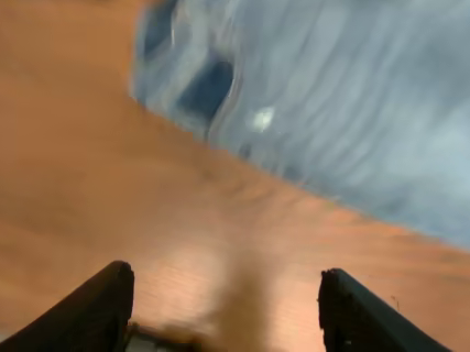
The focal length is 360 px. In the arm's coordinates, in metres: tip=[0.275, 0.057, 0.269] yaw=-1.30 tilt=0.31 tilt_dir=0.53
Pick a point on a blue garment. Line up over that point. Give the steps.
Blue garment: pixel (375, 72)
Spot straight below the gripper: (251, 147)
Gap right in the picture ≈ 0.118 m
Gap up in the picture ≈ 0.075 m
Picture right, in the arm's axes = (cos(yaw), sin(yaw)) = (cos(-1.30), sin(-1.30)) = (0.267, -0.964)
Picture up, in the arm's axes = (-sin(yaw), cos(yaw)) = (0.964, 0.267)
Move = gap right × picture right + gap up × picture up = 0.118 × (0.267, -0.964) + 0.075 × (0.964, 0.267) = (0.104, -0.094) m
Target = tip + move = (0.275, 0.057) + (0.104, -0.094) = (0.379, -0.037) m
Distance to move = √(0.104² + (-0.094)²) = 0.140 m
Lined up to begin with (within 0.02 m)? 0.140 ≥ 0.02, so no
